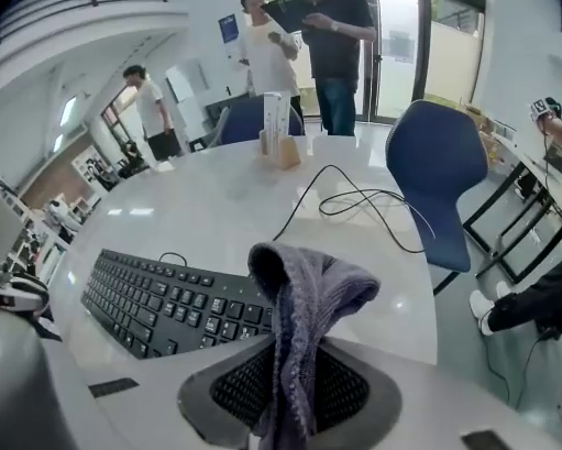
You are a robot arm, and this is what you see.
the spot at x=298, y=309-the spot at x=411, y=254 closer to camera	spot at x=298, y=309
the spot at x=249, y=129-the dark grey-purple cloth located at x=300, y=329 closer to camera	dark grey-purple cloth located at x=300, y=329
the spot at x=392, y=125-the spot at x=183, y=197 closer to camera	spot at x=183, y=197
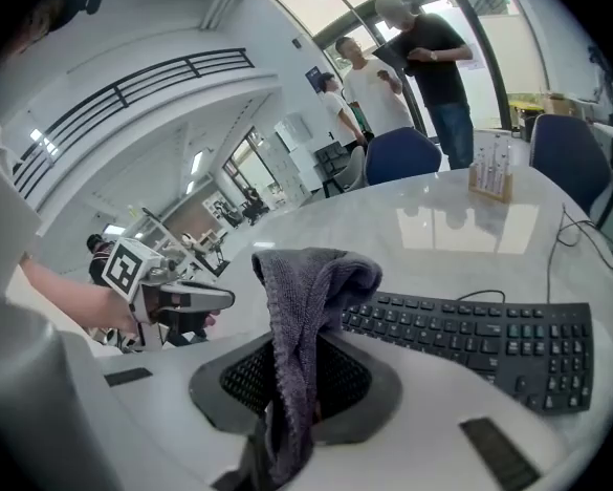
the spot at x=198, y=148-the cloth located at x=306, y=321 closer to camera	cloth located at x=306, y=321
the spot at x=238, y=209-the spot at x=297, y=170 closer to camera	spot at x=297, y=170
